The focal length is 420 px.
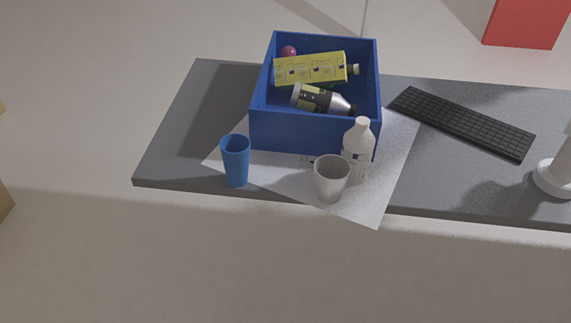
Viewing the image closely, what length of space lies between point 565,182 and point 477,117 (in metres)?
0.277

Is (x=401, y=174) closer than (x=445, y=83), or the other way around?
(x=401, y=174)

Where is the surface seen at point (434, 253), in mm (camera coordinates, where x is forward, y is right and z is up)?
(1654, 584, -358)

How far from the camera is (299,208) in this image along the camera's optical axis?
1.802 metres

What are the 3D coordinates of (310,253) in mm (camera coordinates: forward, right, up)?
(1636, 95, -355)

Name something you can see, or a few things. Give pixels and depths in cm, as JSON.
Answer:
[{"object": "bottle", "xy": [358, 150], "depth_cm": 88.5}, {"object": "cup", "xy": [235, 160], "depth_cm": 87.3}, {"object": "box", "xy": [310, 70], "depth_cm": 112.3}]

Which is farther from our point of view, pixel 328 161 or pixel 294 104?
pixel 294 104

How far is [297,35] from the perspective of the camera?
1237mm

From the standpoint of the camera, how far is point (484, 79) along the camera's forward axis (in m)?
2.615

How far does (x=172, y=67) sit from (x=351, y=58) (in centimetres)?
163.3

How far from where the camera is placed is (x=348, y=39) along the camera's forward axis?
1226 mm

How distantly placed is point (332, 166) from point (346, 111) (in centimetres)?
16.1

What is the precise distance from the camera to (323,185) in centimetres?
86.7

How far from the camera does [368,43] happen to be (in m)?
1.229

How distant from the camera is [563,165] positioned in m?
0.919

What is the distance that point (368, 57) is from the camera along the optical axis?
1258mm

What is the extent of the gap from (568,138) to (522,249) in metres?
0.940
